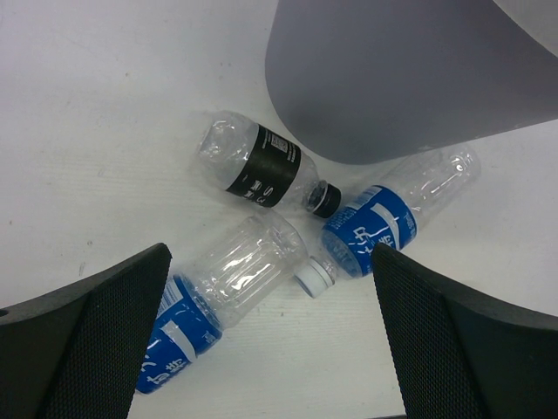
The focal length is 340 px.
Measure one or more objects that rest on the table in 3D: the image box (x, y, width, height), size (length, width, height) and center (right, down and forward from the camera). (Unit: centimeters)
clear bottle black label: [227, 126, 75, 82], [5.7, 4.2, 6.5], [-1.4, -3.0, 29.9] cm

